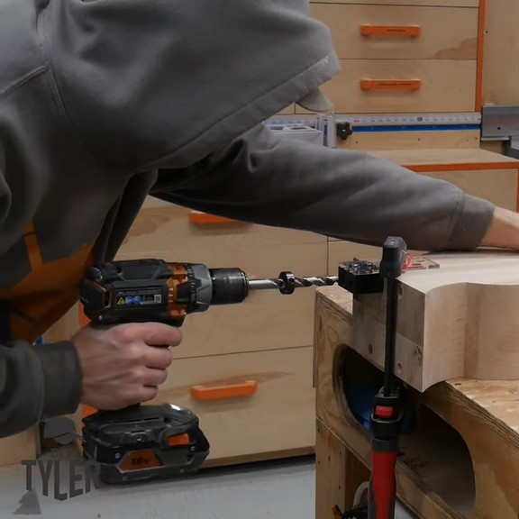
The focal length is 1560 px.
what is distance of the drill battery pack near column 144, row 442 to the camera 153 cm
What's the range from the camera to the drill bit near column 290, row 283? 162 cm
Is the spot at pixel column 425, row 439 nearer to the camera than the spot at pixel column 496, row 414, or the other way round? The spot at pixel column 496, row 414
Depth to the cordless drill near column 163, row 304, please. 151 cm
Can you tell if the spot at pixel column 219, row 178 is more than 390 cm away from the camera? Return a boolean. False
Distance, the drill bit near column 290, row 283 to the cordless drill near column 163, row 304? 16 cm
